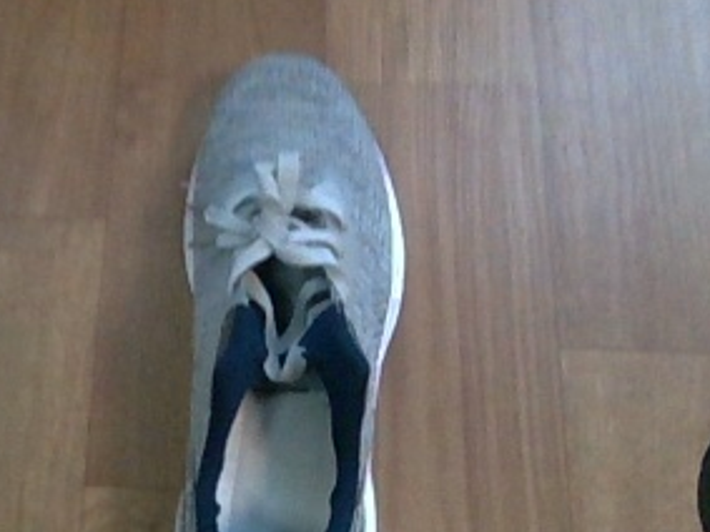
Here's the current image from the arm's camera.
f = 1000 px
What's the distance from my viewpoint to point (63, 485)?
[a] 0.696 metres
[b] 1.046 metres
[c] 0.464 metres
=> c
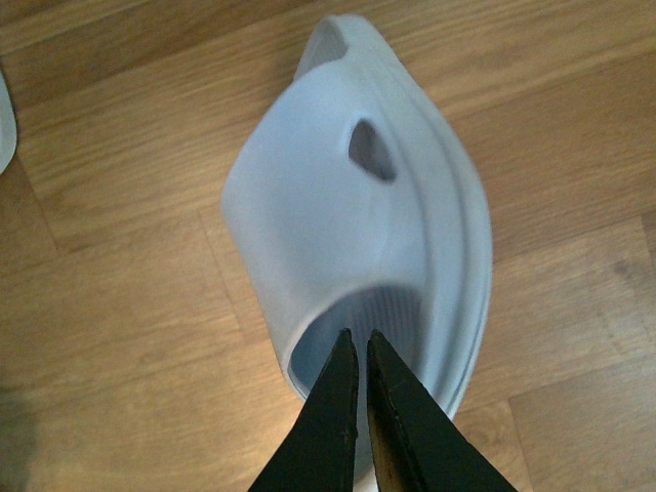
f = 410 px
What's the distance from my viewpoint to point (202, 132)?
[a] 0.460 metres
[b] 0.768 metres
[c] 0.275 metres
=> c
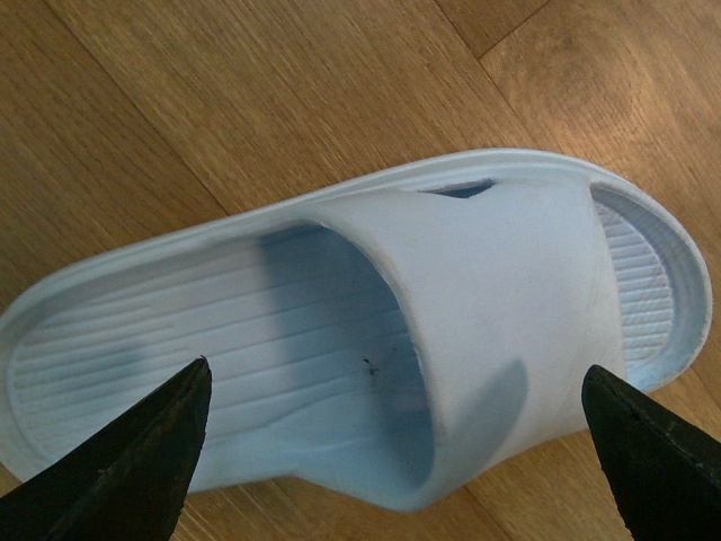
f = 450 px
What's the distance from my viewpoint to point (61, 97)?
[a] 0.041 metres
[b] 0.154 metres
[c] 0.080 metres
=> b
